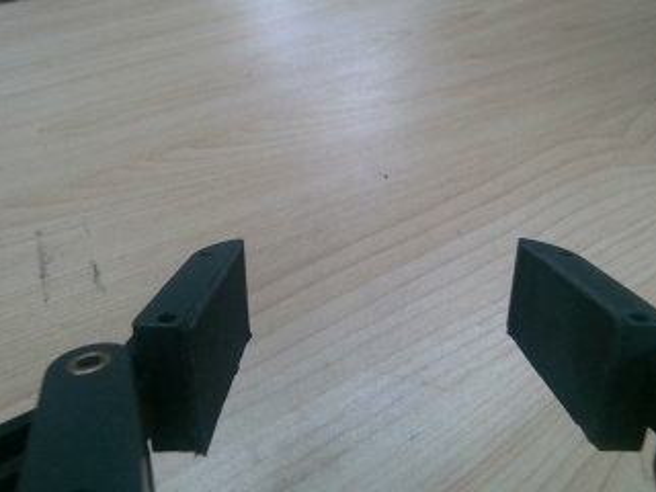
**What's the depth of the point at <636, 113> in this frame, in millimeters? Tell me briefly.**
The point at <636, 113> has a depth from the camera of 271 mm.

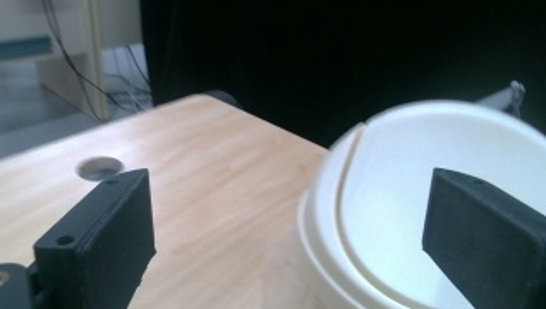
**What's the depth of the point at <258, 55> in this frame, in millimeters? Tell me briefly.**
The point at <258, 55> has a depth from the camera of 1211 mm.

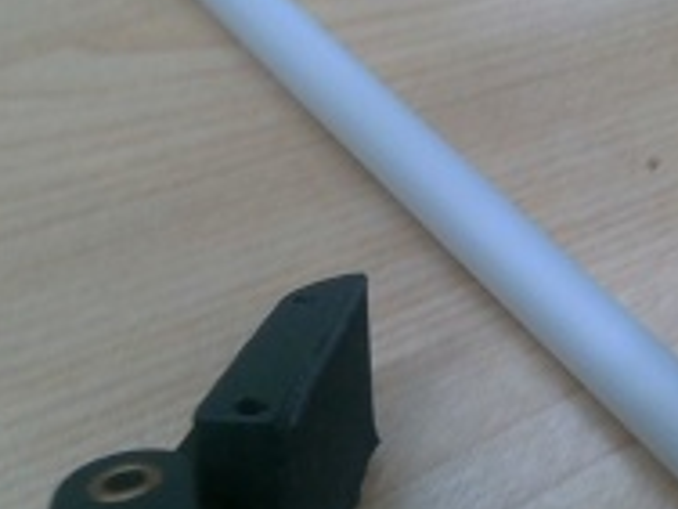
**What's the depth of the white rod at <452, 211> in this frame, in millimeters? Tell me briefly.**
The white rod at <452, 211> has a depth from the camera of 120 mm.

